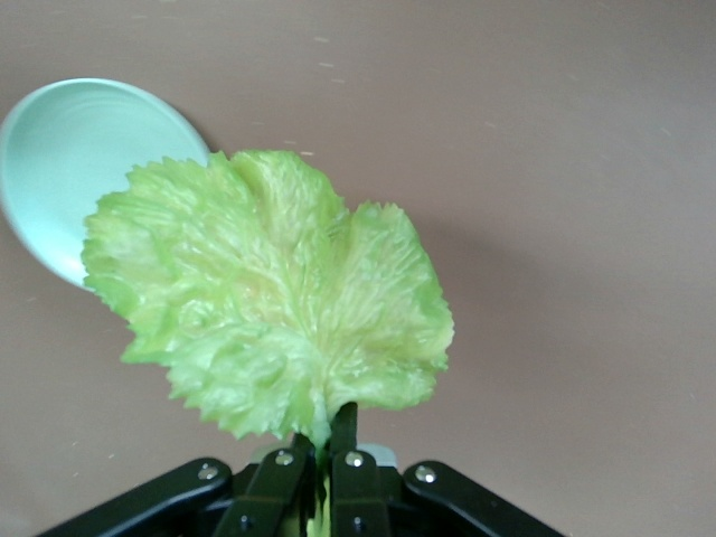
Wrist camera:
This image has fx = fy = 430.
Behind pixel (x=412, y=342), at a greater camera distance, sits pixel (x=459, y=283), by 11.8 in.
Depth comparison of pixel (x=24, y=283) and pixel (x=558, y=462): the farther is pixel (x=558, y=462).
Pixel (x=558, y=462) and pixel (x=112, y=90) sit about 24.5 in from each other.
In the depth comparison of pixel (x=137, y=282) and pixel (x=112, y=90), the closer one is pixel (x=137, y=282).
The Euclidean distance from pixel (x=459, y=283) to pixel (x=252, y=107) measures 10.2 in.
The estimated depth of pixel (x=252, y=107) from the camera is 15.1 in.
